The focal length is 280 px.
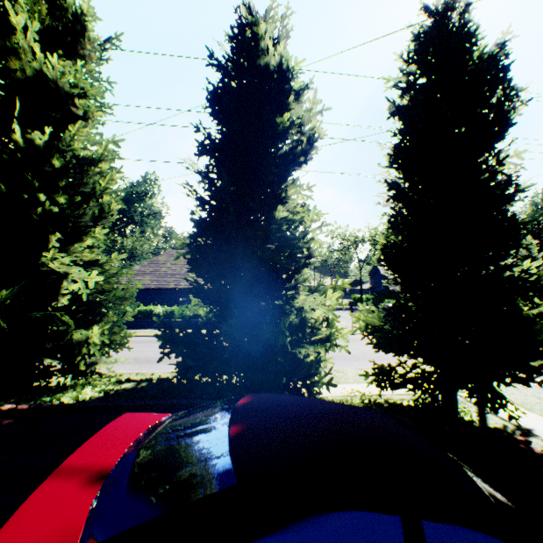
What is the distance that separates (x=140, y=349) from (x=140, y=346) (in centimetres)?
102

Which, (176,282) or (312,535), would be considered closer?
(312,535)

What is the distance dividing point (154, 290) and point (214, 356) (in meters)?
22.2

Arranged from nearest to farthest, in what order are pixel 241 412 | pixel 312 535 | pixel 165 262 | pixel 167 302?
pixel 312 535 → pixel 241 412 → pixel 167 302 → pixel 165 262

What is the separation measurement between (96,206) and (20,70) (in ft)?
9.89

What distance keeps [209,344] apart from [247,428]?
4654mm

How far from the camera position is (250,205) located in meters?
8.11

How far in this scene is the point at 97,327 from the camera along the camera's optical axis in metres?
6.18

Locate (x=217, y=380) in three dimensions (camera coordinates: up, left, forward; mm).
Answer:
(-2540, 1277, 6607)

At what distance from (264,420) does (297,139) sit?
6.73m

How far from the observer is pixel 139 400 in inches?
222

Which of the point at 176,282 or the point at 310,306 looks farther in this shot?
the point at 176,282

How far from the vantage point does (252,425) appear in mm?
2029

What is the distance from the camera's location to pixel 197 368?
628 cm

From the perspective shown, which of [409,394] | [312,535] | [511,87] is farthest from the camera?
[409,394]

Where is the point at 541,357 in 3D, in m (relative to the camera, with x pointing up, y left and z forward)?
(-2.06, -6.49, 6.72)

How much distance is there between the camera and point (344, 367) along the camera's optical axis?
12.6 m

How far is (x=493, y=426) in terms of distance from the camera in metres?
7.24

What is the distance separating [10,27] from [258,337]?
327 inches

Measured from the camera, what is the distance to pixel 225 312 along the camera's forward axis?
755 centimetres

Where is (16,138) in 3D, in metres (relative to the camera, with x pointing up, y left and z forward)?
(2.79, 5.32, 5.87)

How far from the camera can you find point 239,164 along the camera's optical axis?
7.06 m

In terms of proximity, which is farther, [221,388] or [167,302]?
[167,302]
